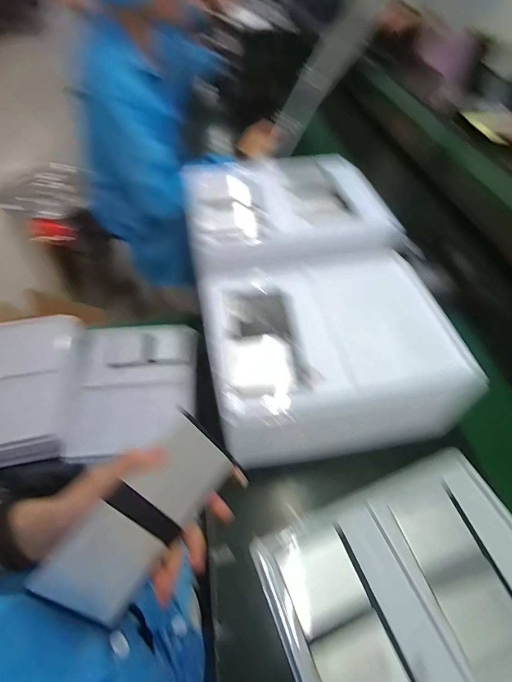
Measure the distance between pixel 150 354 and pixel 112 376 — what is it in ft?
0.30

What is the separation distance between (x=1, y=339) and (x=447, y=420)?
35.74 inches

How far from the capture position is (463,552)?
438 mm

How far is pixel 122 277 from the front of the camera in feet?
5.30

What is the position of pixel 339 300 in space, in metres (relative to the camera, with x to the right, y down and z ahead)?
(0.124, -0.060, 0.525)

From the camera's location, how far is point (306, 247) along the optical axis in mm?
568

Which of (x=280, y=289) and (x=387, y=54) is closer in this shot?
(x=280, y=289)

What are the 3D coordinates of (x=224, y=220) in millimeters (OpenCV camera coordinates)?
(-52, -198, 580)

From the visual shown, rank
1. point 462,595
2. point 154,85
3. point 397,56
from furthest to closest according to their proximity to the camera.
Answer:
1. point 397,56
2. point 154,85
3. point 462,595

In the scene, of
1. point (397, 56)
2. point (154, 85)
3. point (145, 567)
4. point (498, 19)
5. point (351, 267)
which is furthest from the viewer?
point (397, 56)

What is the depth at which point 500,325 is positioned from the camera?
0.92 m

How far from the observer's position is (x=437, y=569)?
430 mm

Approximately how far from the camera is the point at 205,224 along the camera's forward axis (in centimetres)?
56.8

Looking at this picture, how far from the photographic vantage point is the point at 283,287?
536mm

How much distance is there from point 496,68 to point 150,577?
2595 millimetres

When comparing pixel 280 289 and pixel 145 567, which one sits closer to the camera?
pixel 145 567

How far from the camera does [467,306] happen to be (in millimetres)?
986

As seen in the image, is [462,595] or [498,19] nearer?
[462,595]

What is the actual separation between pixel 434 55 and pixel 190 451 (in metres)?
2.47

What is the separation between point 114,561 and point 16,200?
4.708ft

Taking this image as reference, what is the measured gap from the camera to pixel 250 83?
1.21m

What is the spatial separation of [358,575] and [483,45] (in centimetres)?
245.2

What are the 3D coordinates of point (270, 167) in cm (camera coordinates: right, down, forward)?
(2.7, -33.3, 67.8)
